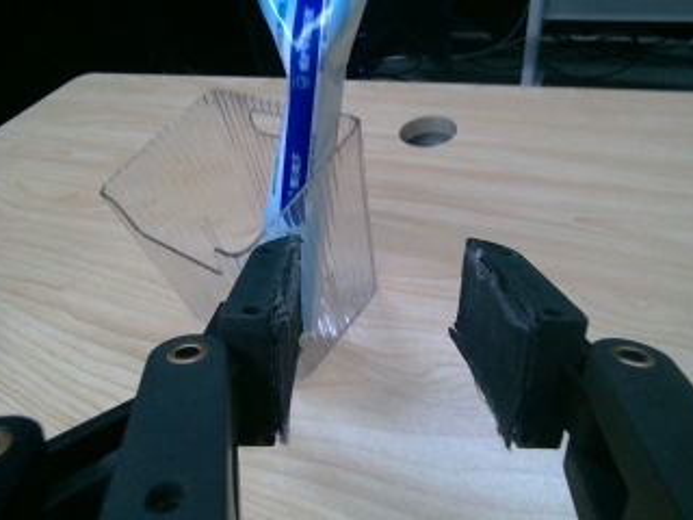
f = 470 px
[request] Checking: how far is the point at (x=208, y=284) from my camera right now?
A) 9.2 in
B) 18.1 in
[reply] A) 9.2 in
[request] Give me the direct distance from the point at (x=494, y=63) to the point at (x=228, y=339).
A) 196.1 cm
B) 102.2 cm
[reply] A) 196.1 cm
